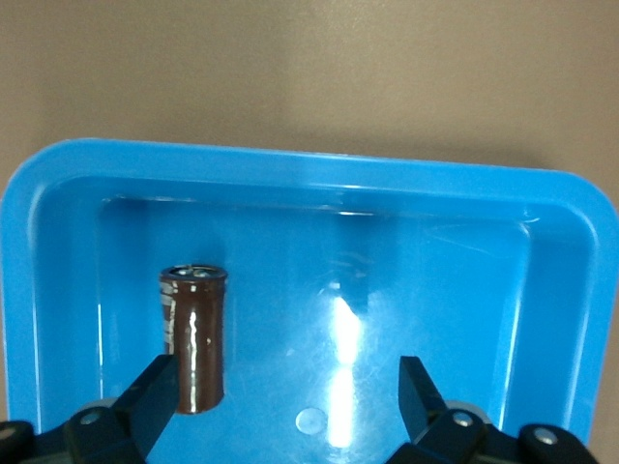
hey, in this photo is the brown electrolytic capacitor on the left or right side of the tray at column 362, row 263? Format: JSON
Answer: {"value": "left"}
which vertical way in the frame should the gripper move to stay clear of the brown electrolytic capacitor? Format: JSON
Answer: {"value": "down"}
